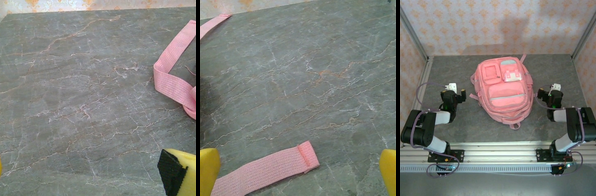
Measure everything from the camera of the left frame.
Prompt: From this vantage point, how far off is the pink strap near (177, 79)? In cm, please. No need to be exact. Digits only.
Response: 19

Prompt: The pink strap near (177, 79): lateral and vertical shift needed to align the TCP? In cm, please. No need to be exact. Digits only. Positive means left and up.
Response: (-12, +1)

